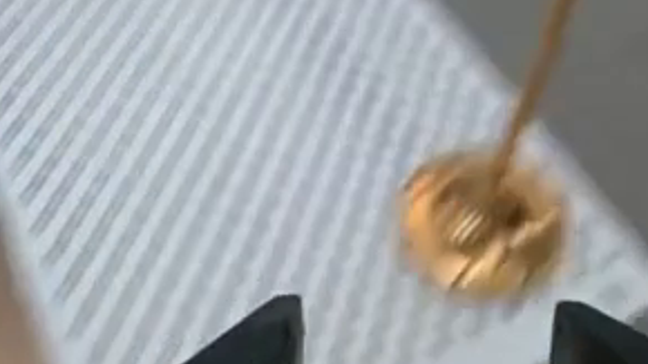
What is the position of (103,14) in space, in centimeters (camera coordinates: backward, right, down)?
(-35.2, -10.3, -7.9)

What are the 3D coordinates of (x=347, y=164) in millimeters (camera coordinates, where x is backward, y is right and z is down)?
(-305, 10, -7)

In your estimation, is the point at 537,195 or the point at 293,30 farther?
the point at 293,30

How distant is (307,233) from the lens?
0.935ft

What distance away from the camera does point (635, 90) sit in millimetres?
1654

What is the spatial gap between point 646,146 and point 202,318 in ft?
4.93

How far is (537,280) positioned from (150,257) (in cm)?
14.6

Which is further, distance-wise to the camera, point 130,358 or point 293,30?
point 293,30

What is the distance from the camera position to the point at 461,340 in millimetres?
260

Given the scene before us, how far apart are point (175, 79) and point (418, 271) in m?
0.14

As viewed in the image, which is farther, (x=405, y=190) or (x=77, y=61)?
(x=77, y=61)

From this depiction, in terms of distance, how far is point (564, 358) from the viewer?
97 mm

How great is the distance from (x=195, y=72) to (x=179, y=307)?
0.12 m

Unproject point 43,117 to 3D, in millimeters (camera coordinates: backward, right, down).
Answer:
(-315, -118, -27)

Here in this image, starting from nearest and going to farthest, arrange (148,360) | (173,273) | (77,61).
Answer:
(148,360) < (173,273) < (77,61)

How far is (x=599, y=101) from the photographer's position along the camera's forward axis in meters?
1.63

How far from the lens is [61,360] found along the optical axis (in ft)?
0.83

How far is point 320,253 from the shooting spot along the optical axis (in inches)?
11.03

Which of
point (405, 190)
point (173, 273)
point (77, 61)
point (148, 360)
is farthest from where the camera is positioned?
point (77, 61)

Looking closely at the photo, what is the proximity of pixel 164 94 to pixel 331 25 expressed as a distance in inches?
3.42

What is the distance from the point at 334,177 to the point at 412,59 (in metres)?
0.08

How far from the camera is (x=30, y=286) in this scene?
269mm

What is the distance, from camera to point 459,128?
31.8 centimetres
